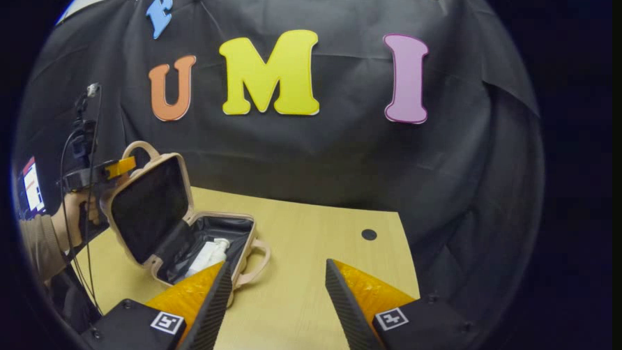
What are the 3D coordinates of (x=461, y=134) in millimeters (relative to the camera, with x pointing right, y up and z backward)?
(517, 163, -644)

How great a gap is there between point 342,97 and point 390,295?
655mm

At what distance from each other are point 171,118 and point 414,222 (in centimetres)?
110.0

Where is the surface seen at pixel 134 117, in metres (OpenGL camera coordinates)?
(-0.851, 0.350, -0.851)

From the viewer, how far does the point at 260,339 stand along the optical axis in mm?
349

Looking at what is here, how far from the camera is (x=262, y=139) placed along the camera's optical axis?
2.481 ft

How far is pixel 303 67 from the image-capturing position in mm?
636

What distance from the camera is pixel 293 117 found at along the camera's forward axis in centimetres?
71.0

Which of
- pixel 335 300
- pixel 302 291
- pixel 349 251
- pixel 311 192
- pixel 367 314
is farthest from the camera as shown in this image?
pixel 311 192

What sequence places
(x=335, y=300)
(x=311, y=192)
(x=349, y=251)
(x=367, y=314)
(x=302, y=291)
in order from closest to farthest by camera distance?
(x=367, y=314) → (x=335, y=300) → (x=302, y=291) → (x=349, y=251) → (x=311, y=192)

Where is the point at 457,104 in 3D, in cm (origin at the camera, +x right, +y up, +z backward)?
(48.9, 26.7, -60.6)

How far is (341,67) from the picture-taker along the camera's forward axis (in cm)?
61.7

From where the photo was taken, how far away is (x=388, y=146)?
70.0 centimetres

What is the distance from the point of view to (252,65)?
655 millimetres

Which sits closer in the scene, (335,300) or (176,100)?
(335,300)

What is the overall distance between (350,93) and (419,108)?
21.9 centimetres

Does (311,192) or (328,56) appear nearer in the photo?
(328,56)

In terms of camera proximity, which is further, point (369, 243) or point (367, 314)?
point (369, 243)

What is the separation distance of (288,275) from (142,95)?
1056mm

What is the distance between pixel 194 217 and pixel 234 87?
502mm

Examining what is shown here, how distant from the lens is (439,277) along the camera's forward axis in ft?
2.980

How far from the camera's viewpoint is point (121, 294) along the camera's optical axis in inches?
14.81

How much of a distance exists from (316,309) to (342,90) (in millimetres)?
667
